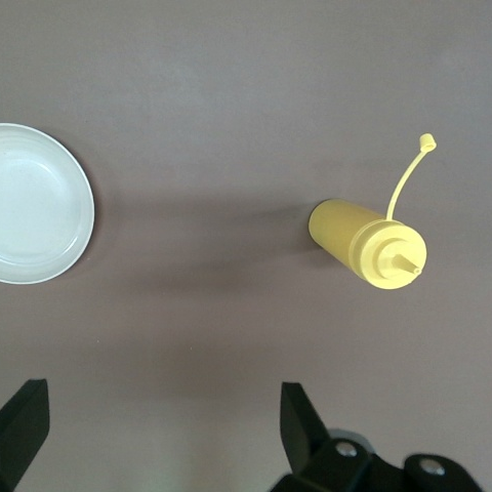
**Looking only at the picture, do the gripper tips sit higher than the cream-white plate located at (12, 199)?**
no

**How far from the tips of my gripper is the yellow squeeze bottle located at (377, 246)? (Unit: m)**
~0.267 m

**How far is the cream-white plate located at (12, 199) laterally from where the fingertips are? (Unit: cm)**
left by 21.6 cm

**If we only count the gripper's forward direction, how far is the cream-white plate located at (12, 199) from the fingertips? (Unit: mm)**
~350 mm

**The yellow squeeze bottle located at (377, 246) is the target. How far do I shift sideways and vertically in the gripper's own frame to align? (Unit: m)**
right by 0.178 m, up by 0.038 m

